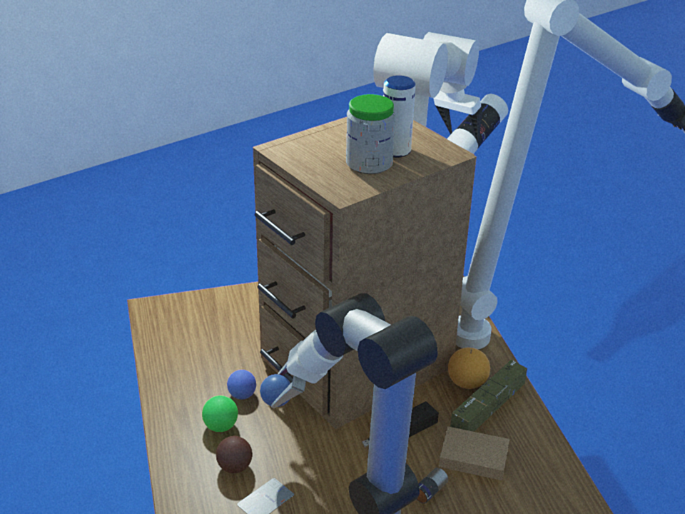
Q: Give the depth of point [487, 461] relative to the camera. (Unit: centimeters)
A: about 169 cm
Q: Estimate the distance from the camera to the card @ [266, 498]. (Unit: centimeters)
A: about 165 cm
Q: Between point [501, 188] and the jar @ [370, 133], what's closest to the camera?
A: the jar @ [370, 133]
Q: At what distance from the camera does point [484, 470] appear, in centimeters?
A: about 169 cm
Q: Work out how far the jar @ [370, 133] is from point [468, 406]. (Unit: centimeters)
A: about 56 cm
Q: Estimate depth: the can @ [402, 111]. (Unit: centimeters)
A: about 161 cm
